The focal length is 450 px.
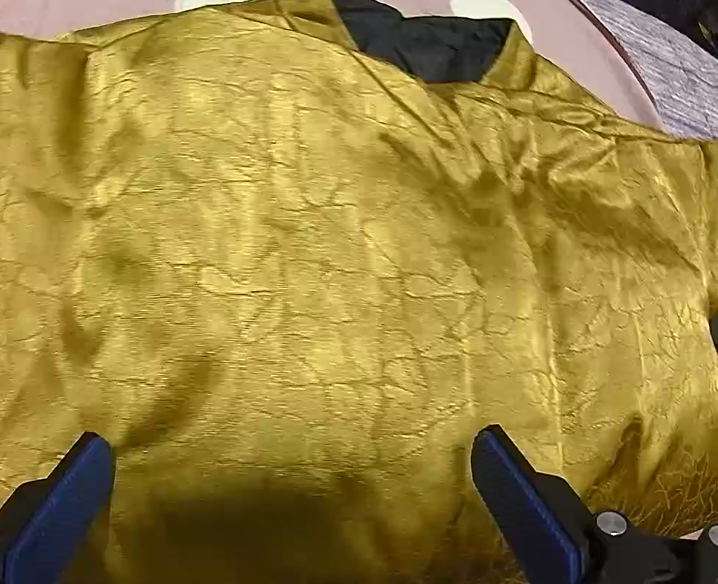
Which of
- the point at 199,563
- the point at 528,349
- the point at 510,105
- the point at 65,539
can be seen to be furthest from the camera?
the point at 510,105

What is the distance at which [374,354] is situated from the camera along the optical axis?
0.420 ft

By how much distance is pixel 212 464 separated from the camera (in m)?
0.111

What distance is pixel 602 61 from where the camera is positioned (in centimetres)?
31.1

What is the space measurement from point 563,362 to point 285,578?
4.46 inches

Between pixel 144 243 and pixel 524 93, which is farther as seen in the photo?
pixel 524 93

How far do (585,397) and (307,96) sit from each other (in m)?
0.142

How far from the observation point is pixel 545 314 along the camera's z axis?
0.484 ft

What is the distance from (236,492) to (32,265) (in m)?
0.094

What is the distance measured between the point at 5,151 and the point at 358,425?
0.487 ft

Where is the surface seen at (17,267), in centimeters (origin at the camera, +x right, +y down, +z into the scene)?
(-10.5, -0.8, 10.8)

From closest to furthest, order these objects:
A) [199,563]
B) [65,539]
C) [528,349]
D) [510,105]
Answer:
1. [65,539]
2. [199,563]
3. [528,349]
4. [510,105]

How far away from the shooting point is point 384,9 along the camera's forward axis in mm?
251

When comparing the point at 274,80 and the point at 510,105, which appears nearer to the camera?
the point at 274,80

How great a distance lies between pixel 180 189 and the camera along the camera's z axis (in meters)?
0.124

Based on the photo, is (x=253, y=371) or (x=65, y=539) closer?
(x=65, y=539)

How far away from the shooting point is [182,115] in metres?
0.126

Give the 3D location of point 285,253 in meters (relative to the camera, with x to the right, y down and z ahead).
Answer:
(-0.022, -0.011, 0.130)

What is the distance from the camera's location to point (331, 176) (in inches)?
5.53

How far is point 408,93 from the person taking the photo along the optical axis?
164 millimetres

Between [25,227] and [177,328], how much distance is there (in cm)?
6.3

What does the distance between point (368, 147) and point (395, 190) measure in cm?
1.8

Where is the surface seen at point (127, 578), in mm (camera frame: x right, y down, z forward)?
(-63, 84, 96)
